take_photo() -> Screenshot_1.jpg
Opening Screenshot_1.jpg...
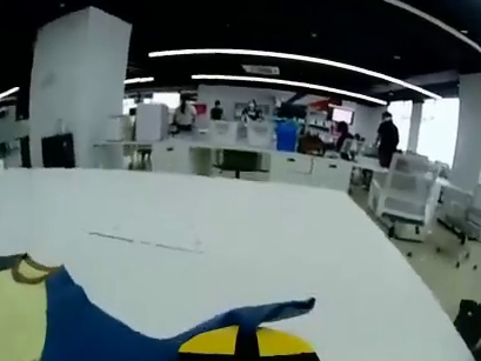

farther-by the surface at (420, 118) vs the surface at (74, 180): 354.6 cm.
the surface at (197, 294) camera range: 33.9 cm.
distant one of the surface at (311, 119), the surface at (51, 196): The surface at (311, 119).
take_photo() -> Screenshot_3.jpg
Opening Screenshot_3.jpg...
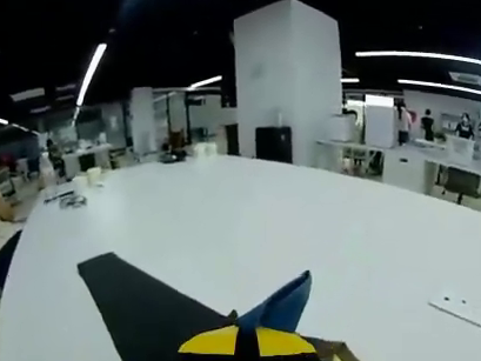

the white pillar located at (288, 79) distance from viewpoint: 261.4 cm.
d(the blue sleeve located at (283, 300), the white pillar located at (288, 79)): 282.0 cm.
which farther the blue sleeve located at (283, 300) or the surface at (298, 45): The surface at (298, 45).
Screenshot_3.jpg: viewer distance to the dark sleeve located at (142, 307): 29.7 cm.
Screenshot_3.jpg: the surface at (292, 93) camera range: 261.7 cm.
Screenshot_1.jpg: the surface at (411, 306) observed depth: 31.2 cm.
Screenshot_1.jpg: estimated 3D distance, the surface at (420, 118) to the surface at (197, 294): 605.2 cm.
